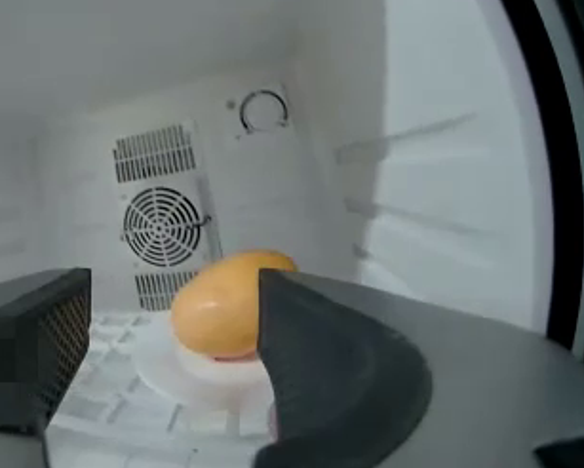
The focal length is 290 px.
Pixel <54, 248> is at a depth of 26.9 cm.
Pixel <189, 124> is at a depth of 25.6 cm.
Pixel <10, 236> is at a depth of 21.9 cm.
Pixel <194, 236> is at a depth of 28.2 cm.
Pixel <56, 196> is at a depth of 25.4 cm.
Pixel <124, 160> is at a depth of 25.6 cm.
